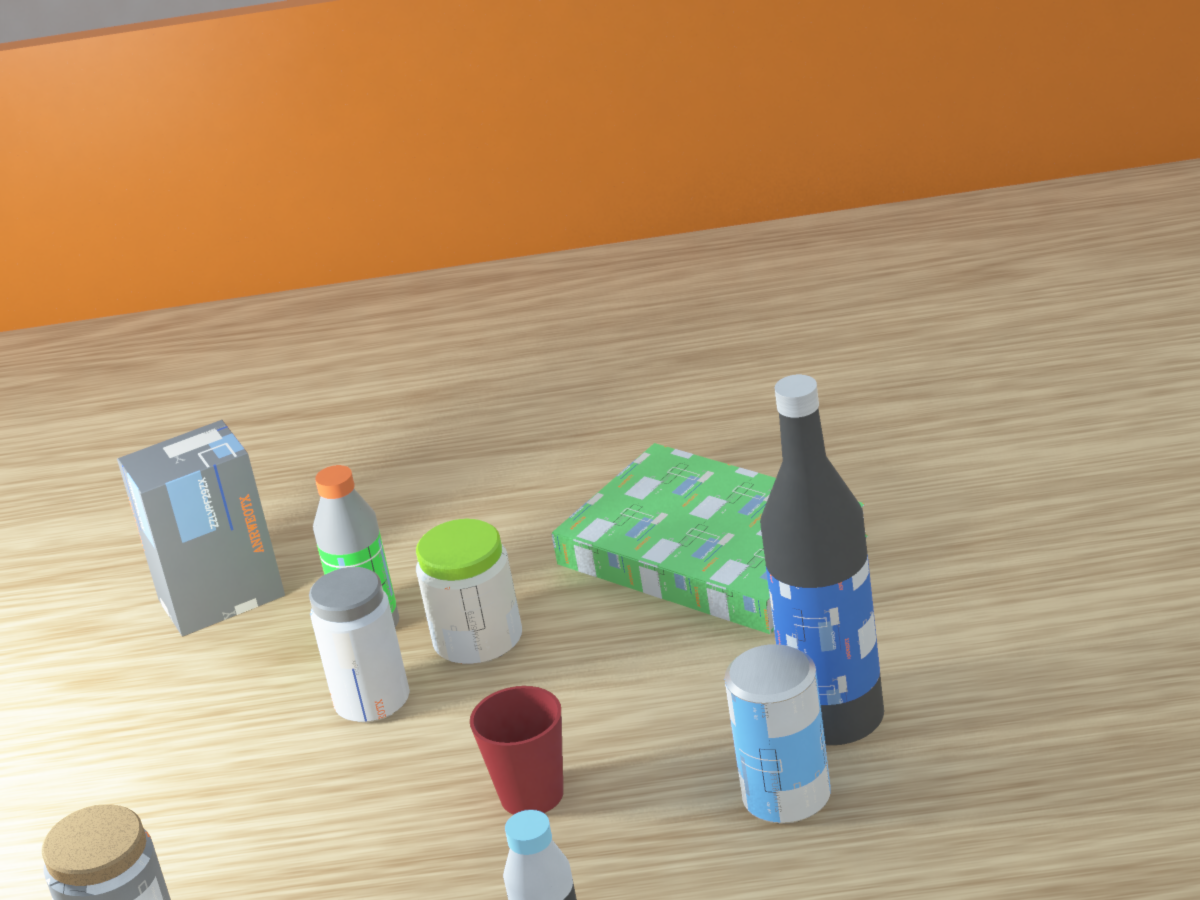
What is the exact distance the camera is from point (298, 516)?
233.0 centimetres

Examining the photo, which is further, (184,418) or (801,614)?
(184,418)

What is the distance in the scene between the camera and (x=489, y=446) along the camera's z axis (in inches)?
93.77

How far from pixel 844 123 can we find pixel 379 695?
883 millimetres

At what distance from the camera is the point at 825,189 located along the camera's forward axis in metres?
2.652

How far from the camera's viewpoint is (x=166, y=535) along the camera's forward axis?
2.146m

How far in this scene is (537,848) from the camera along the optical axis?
1.717 metres

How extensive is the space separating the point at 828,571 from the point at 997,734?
19.8 centimetres

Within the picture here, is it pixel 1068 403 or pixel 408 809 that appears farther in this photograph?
pixel 1068 403

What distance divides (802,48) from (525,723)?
2.950 feet

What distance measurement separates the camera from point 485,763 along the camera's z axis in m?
1.926

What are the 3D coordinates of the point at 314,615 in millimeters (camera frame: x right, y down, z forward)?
(-225, 130, 2025)

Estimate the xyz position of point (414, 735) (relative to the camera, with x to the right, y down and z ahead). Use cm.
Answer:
(-14.7, 22.7, 204.1)

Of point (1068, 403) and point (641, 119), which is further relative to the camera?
point (641, 119)

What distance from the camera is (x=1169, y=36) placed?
257.3cm

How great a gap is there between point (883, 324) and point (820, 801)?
69.6 centimetres

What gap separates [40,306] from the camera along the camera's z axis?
8.833ft

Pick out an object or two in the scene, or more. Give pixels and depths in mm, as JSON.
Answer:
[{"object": "cup", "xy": [522, 746], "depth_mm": 1890}, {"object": "box", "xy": [202, 527], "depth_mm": 2158}]
